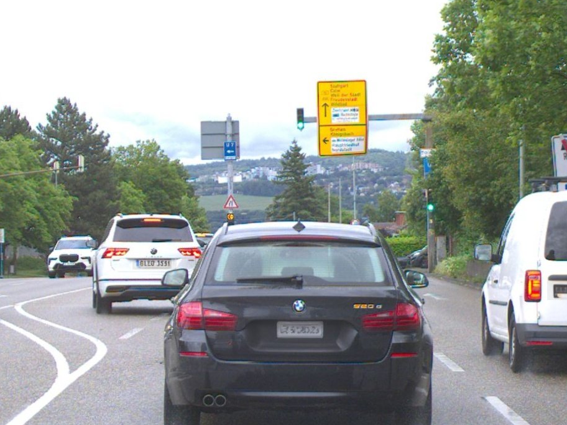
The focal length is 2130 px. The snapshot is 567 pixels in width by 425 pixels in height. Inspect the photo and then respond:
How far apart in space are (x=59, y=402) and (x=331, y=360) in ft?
15.1

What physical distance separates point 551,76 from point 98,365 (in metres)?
27.2

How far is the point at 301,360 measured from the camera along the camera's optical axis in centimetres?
1337

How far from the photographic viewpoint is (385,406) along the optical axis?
13257 millimetres

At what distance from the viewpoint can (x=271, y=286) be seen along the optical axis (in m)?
13.5

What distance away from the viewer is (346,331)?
43.9ft

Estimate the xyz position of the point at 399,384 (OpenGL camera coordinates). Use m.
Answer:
(0.72, -1.06, -13.23)

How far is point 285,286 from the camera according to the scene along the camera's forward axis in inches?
528

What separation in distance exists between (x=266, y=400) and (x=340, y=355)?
544mm

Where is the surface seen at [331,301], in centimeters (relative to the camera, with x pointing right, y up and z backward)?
(30, -56, -1339)

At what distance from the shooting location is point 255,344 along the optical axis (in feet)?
43.8

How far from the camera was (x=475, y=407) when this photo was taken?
17.1 metres

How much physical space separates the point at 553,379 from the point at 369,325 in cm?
669

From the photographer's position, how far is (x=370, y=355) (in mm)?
13324

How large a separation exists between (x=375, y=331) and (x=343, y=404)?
0.50 meters

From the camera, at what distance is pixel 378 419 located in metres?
14.1

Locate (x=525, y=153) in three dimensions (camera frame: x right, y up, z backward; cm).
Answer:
(658, 159, -5808)
